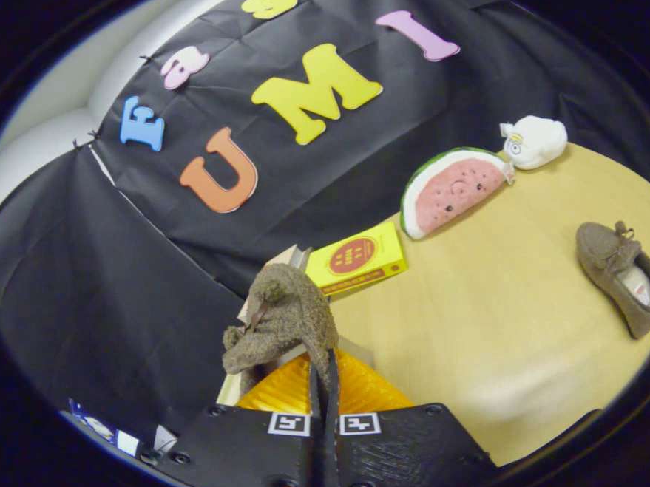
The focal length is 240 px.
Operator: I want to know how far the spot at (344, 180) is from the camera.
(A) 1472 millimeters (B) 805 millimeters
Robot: B
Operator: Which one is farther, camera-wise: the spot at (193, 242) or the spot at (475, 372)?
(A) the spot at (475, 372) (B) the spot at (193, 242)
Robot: B
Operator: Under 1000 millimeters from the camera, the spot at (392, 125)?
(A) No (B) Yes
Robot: B
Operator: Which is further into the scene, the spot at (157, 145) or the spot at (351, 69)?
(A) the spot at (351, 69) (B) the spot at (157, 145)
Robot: B
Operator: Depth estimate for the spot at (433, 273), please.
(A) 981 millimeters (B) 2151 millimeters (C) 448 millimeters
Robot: C
